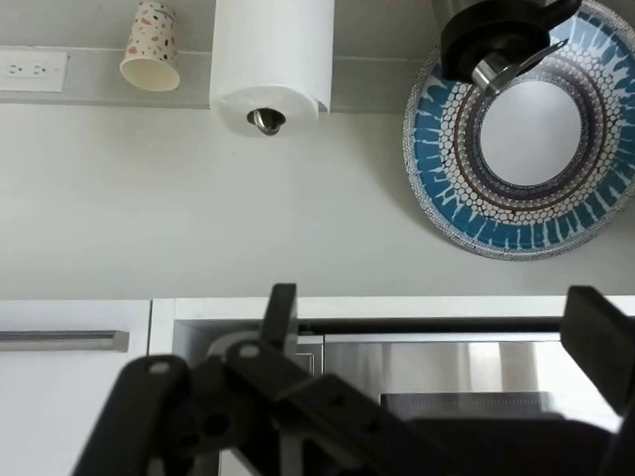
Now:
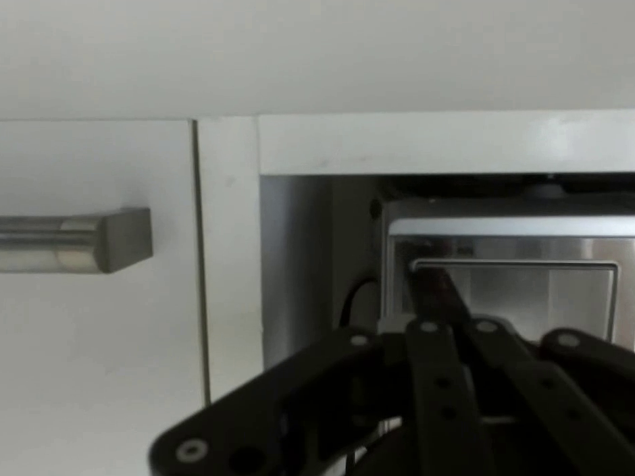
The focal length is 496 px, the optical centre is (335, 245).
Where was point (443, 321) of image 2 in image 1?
on the gripper
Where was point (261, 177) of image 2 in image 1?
[175, 320]
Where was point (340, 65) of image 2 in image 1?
[243, 277]
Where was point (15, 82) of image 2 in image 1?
[23, 285]
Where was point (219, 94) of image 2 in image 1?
[162, 294]
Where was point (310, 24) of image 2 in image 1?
[225, 253]
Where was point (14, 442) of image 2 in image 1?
[49, 440]
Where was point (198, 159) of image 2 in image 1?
[151, 314]
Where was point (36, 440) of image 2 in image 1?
[59, 438]
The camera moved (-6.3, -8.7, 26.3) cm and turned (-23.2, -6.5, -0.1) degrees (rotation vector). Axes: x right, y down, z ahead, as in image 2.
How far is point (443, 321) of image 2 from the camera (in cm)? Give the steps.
Same point in image 1: it moves with the camera, so can't triangulate
Depth by eye ≈ 13.1 cm
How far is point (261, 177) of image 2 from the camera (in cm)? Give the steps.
Same point in image 1: (175, 320)
Lens distortion: small
With the camera's turn undone = (175, 320) rotated by (23.2, 6.5, 0.1) degrees = (233, 116)
Disparity in y = 116 - 177 = -61 px
Pixels from centre = 116 - 245 = -129 px
Depth = (focal length * move down - pixels from centre * move ahead) / disparity = (496 * (-8.7) - (-129) * 26.3) / (-61) = (-4315.2 - (-3392.7)) / (-61) = -922.5 / (-61) = 15.1 cm
